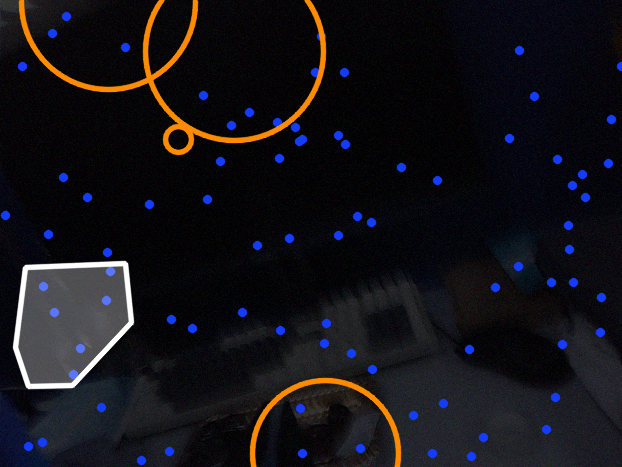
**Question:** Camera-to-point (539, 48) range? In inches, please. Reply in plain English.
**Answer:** Around 22.6 inches.

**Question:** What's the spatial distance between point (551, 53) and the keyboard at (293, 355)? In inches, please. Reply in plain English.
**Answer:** I get 20.6 inches.

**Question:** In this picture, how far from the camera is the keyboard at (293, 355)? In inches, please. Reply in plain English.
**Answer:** The depth is 23.9 inches.

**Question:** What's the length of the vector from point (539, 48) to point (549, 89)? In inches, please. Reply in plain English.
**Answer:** Looks like 2.1 inches.

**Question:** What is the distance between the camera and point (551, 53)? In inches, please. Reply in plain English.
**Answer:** Roughly 22.6 inches from the viewpoint.

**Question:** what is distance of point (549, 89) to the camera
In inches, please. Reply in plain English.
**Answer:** It's 23.2 inches away.

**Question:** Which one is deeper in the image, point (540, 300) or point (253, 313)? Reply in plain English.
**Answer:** Point (253, 313) is deeper.

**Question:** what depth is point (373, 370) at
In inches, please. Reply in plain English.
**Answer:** Point (373, 370) sits about 22.9 inches away.

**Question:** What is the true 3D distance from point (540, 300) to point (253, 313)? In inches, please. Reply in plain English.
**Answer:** Roughly 18.2 inches.

